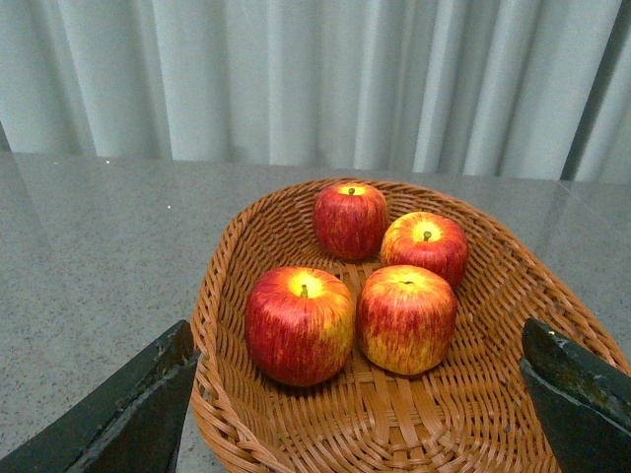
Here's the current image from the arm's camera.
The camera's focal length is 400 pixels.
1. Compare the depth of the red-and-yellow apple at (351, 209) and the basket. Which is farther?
The red-and-yellow apple.
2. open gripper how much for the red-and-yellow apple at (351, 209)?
6.8 cm.
